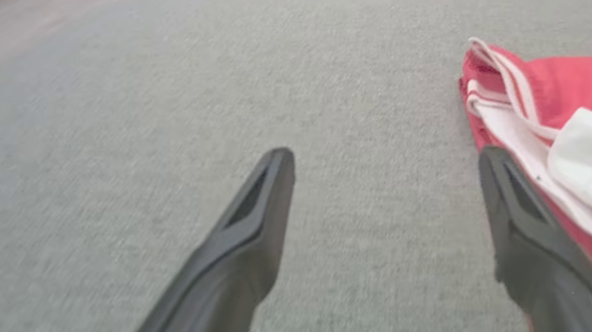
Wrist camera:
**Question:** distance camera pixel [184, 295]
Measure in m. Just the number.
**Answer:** 0.073

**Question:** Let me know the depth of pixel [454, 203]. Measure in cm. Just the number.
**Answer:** 18.9

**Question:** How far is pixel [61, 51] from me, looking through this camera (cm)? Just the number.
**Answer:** 37.1

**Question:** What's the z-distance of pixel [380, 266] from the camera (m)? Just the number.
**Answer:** 0.176

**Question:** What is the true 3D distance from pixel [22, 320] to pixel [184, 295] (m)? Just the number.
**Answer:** 0.146

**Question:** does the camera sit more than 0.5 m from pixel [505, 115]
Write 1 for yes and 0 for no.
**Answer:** 0

